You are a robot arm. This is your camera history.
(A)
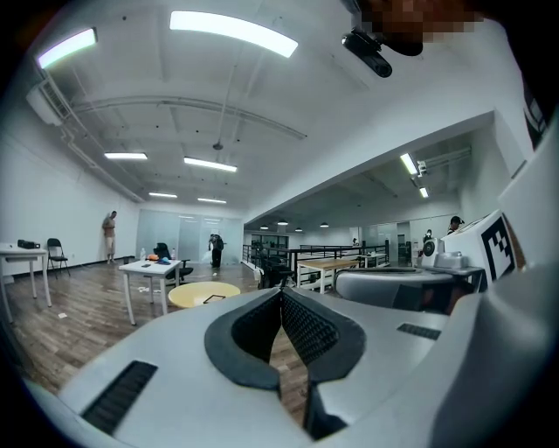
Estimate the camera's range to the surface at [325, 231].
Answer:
7.51 m.
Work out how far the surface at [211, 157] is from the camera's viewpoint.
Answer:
3.65 m.
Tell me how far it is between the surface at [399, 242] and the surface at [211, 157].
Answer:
9.81 m.
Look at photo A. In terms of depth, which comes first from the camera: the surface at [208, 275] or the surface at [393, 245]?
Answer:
The surface at [208, 275].
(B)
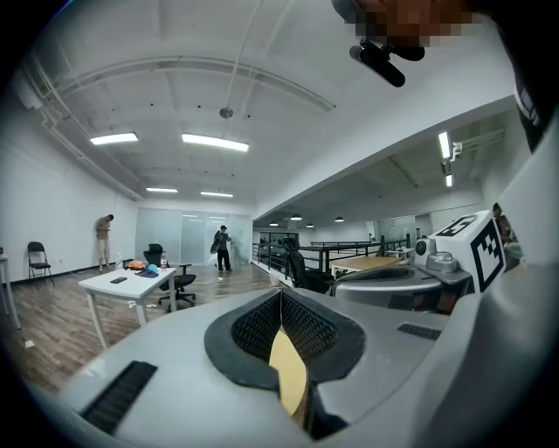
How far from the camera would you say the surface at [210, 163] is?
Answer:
4.03 m.
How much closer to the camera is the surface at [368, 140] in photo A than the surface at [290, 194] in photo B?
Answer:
1.82 m.
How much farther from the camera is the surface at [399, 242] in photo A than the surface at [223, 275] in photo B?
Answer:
2.13 m.
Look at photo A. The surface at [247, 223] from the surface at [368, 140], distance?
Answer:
5.91 m.
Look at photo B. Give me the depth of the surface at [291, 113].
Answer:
2.27 m.
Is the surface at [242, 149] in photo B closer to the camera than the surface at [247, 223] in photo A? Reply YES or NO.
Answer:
YES.
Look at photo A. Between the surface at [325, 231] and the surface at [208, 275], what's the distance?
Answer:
6.30 m.
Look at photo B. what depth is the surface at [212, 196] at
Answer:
5.75 m.
